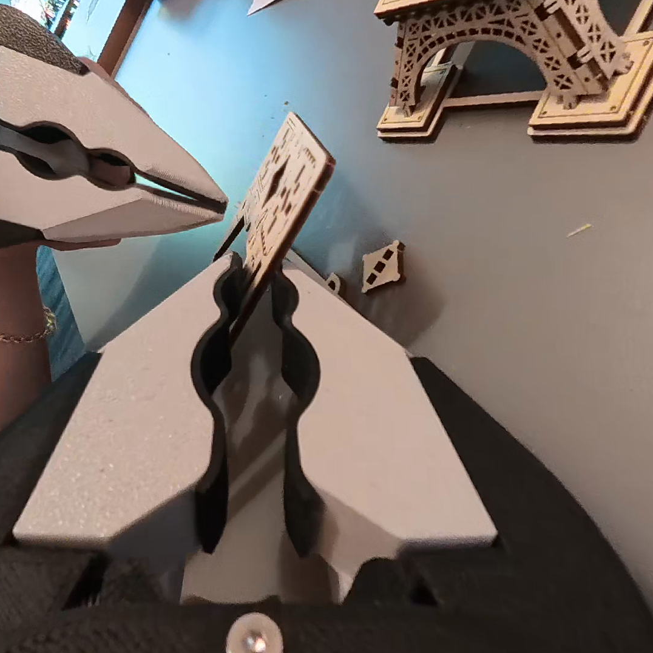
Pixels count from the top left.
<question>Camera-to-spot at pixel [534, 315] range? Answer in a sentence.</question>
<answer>The camera depth at the spot at pixel [534, 315] is 0.123 m.</answer>
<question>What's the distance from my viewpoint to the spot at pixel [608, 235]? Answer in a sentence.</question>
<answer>The spot at pixel [608, 235] appears at a camera distance of 0.118 m.</answer>
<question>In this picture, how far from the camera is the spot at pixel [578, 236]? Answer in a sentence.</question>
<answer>The camera is separated from the spot at pixel [578, 236] by 0.122 m.</answer>
